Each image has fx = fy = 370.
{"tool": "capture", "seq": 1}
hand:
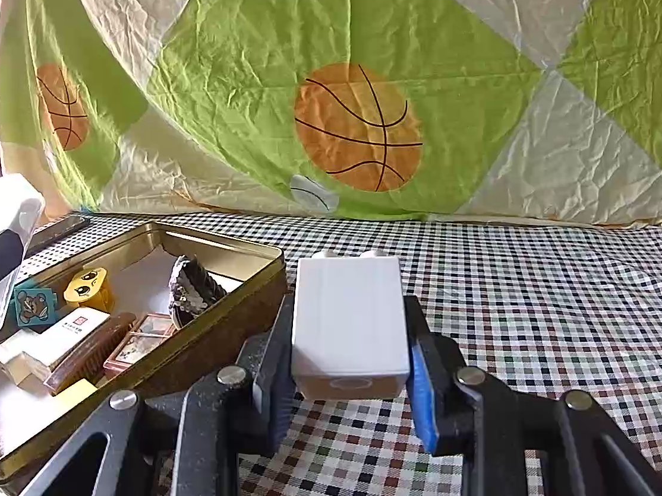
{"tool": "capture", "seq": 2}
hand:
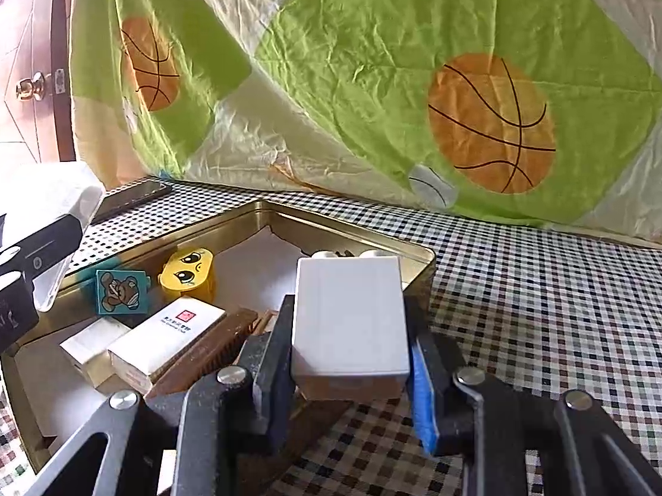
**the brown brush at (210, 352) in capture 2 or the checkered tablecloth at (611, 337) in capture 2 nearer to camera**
The nearer one is the brown brush.

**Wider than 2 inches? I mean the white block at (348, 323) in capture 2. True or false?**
False

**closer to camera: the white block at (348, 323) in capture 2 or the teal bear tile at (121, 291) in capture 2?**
I'd say the white block.

